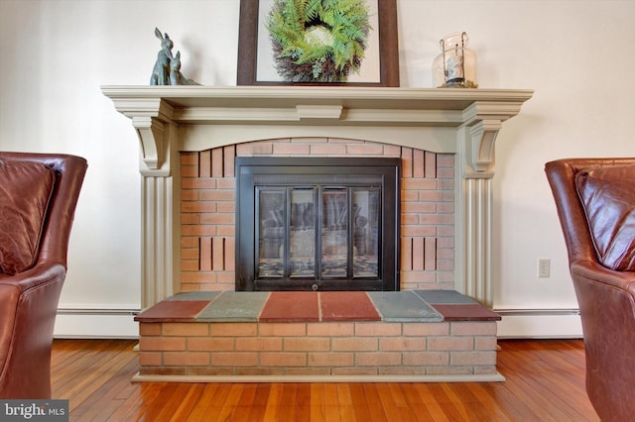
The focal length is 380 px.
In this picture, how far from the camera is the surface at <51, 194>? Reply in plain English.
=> 1.37 metres from the camera.
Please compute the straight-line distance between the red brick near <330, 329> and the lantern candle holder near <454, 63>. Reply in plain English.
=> That's roughly 1.41 metres.
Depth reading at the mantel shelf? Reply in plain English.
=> The mantel shelf sits about 1.87 metres away.
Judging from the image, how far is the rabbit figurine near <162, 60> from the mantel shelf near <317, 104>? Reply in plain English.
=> I'd say 0.78 metres.
